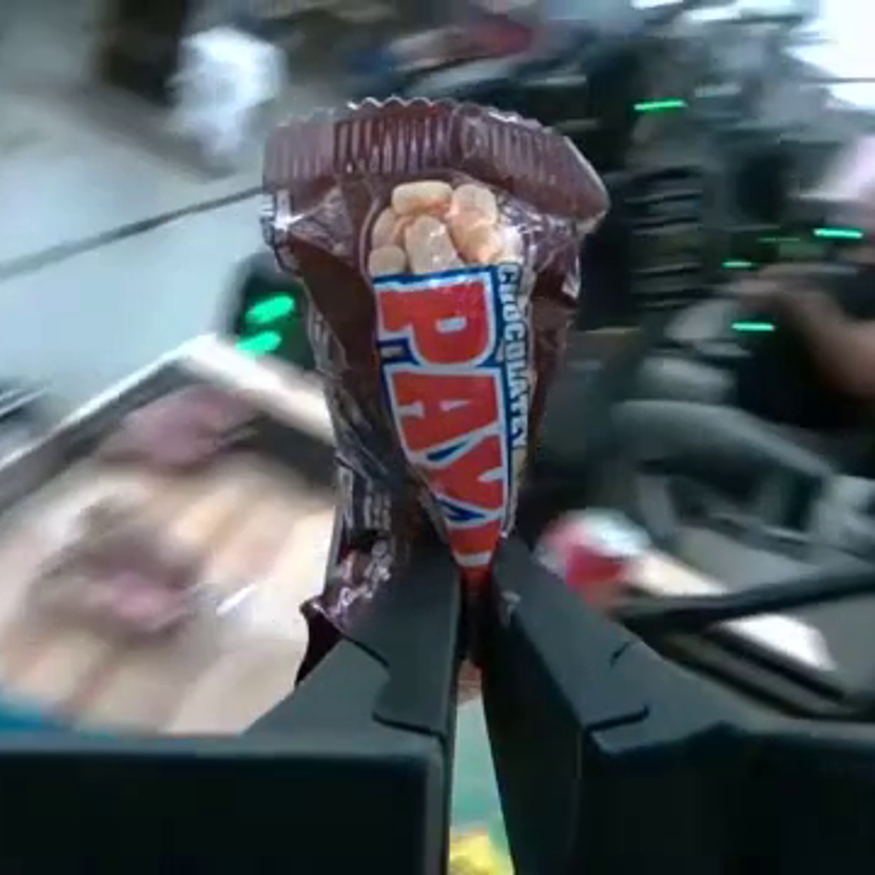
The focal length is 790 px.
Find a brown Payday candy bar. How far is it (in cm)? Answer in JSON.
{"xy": [436, 195], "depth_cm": 9.8}
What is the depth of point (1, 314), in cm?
249.4
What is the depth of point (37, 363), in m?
2.344
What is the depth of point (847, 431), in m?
2.017
